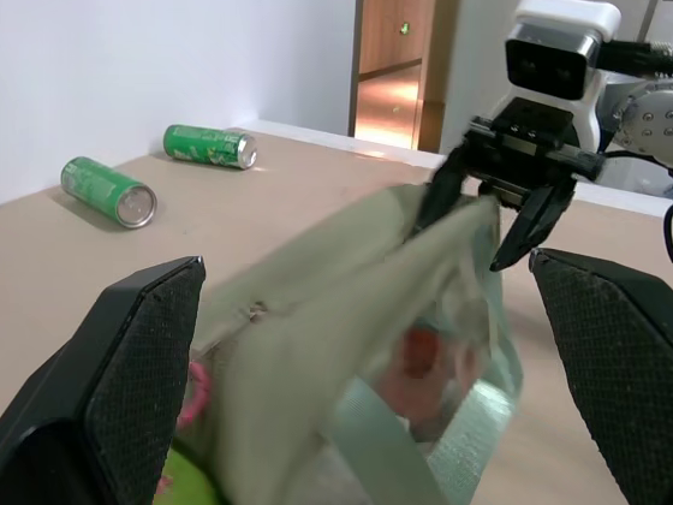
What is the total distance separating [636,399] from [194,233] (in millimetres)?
510

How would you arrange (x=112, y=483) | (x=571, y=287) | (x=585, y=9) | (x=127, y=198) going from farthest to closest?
(x=127, y=198)
(x=585, y=9)
(x=571, y=287)
(x=112, y=483)

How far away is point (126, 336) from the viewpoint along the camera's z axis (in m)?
0.07

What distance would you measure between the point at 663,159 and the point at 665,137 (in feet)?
0.05

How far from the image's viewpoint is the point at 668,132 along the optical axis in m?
0.29

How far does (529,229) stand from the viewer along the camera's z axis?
0.25 metres

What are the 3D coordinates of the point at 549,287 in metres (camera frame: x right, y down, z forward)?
(0.044, 0.007, 0.099)

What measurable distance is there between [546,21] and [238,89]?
2.400 feet

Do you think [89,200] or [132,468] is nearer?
[132,468]

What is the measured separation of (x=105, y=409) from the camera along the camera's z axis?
6.0 centimetres

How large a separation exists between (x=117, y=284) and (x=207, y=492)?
0.469ft

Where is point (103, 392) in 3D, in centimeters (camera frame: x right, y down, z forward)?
(-3.0, 1.8, 6.0)

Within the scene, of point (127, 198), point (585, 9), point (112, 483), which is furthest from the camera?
point (127, 198)

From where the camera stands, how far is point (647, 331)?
0.07 m

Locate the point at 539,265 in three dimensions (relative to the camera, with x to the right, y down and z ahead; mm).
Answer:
(45, 3, 105)

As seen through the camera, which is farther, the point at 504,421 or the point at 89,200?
the point at 89,200

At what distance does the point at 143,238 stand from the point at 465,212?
0.40 meters

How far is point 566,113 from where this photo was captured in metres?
0.26

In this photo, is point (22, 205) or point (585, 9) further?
point (22, 205)

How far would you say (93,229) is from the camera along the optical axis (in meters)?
0.54

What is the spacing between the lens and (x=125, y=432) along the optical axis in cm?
6.5

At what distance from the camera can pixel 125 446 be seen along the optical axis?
0.06 meters

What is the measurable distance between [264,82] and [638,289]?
93.7 cm
